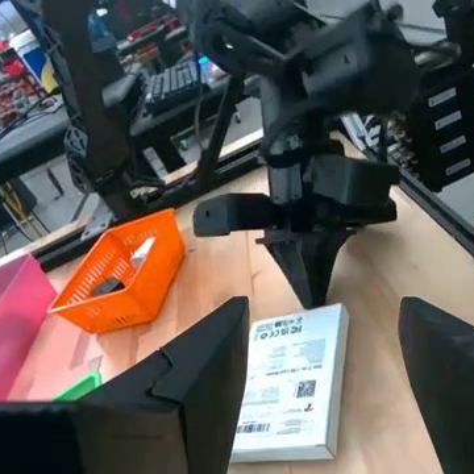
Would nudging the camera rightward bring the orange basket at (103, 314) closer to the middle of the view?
no

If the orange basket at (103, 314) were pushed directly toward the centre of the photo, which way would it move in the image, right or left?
right

